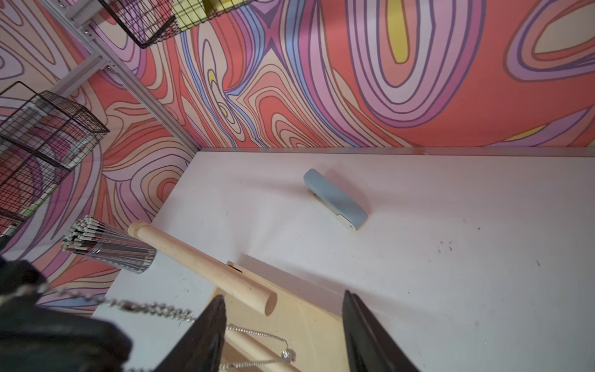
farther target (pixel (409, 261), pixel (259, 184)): pixel (259, 184)
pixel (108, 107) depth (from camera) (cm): 60.1
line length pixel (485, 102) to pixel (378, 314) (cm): 39.0
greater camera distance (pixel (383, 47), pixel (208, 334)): pixel (383, 47)
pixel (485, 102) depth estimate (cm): 39.1
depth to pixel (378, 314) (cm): 34.7
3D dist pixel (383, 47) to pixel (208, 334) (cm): 44.5
